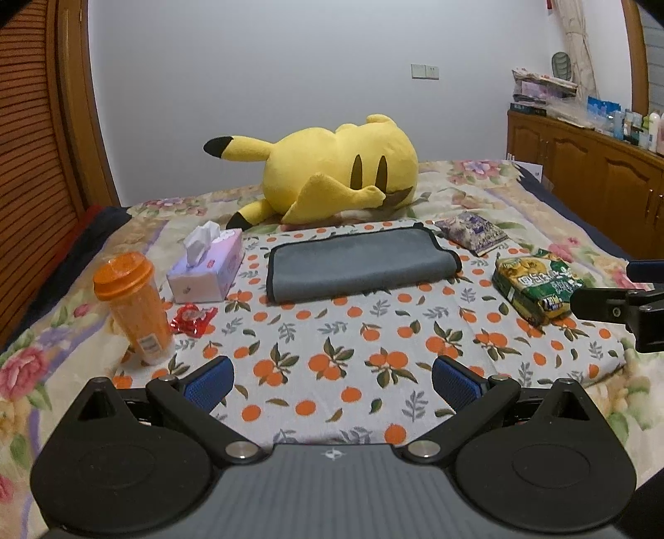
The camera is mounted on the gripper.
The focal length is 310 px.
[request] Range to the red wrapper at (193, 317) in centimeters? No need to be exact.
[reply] 41 centimeters
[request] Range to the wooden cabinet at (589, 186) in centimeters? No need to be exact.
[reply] 104 centimeters
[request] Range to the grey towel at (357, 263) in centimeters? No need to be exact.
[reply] 50 centimeters
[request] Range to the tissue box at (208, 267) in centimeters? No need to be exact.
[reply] 44 centimeters
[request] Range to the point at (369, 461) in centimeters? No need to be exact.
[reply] 6 centimeters
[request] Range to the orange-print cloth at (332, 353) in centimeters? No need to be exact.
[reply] 36 centimeters
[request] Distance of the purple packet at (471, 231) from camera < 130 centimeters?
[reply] yep
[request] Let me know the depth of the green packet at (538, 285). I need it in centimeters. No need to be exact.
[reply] 37 centimeters
